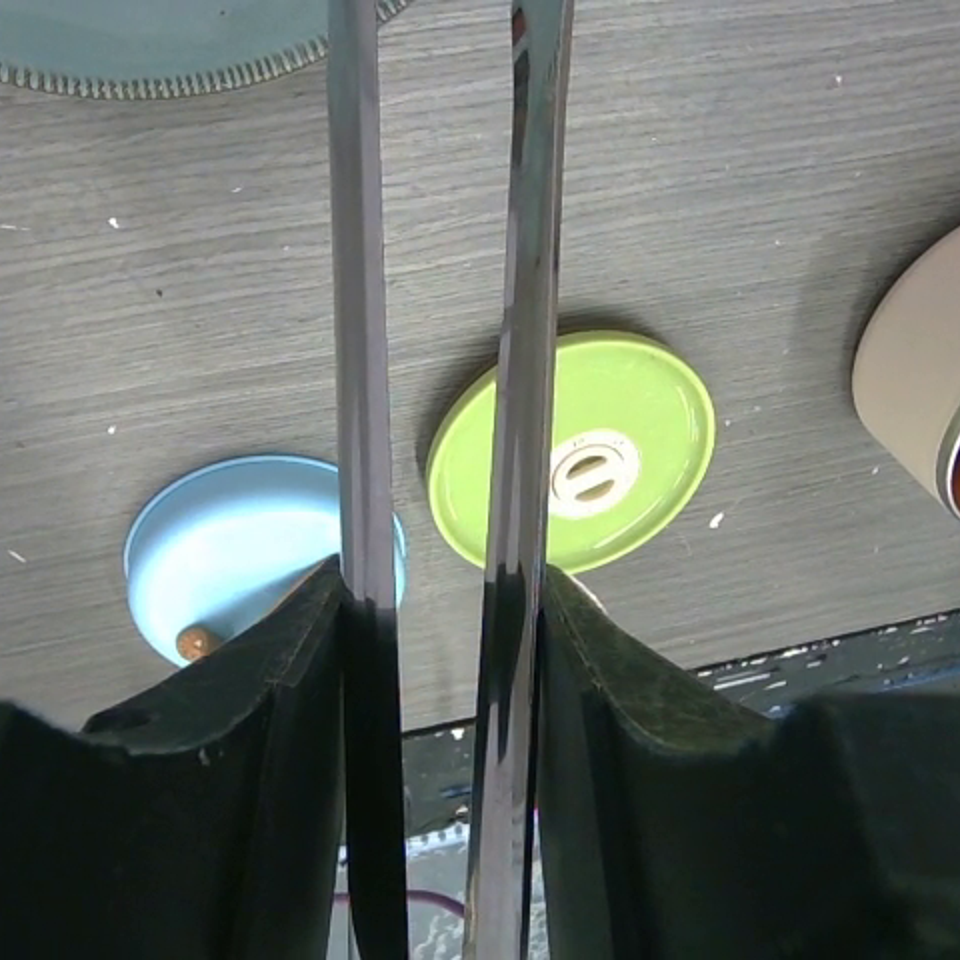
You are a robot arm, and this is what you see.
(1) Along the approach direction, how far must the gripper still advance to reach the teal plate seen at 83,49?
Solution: 11.0 cm.
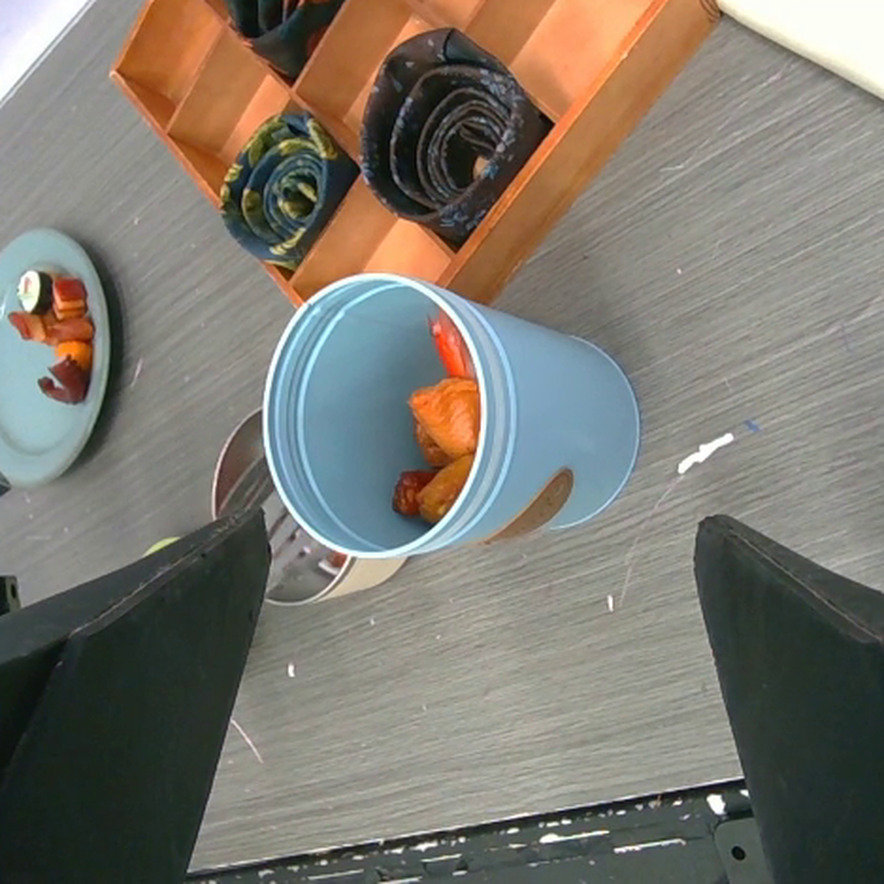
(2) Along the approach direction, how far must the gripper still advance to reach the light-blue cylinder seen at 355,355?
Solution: 15.0 cm.
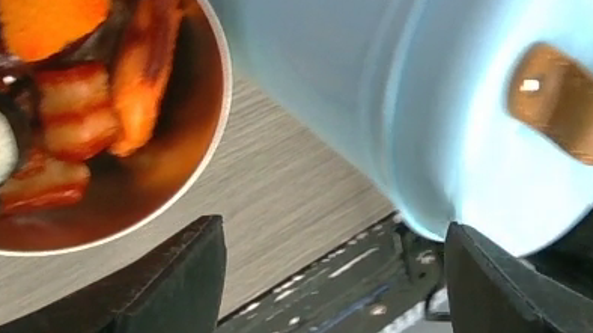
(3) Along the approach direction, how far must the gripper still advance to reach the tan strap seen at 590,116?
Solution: 1.5 cm.
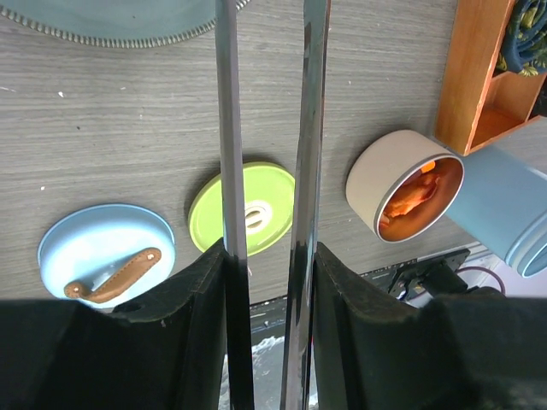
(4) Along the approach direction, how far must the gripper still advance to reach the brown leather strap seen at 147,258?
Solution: 6.6 cm.
